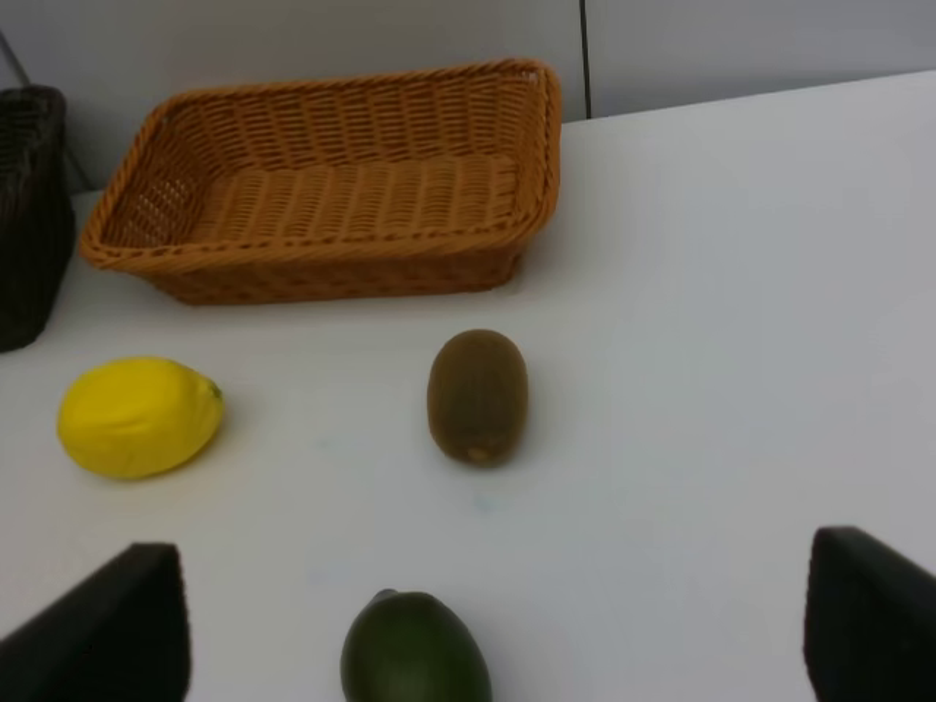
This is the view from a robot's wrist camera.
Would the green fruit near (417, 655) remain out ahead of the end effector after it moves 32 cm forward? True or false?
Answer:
False
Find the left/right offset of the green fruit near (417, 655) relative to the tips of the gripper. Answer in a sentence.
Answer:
Laterally, the green fruit near (417, 655) lies away from the gripper tips by 2.2 cm to the left.
